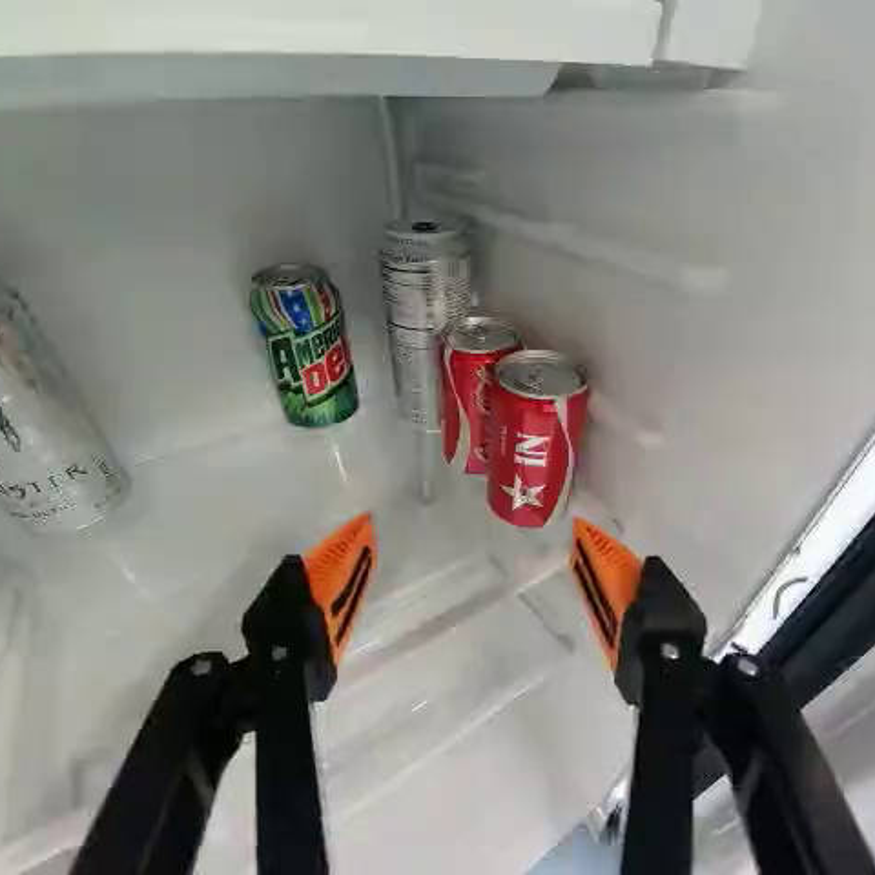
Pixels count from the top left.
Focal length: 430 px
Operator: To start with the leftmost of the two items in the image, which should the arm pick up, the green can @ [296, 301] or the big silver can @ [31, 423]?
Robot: the big silver can
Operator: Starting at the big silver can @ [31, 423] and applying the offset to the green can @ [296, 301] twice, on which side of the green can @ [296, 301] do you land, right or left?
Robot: right
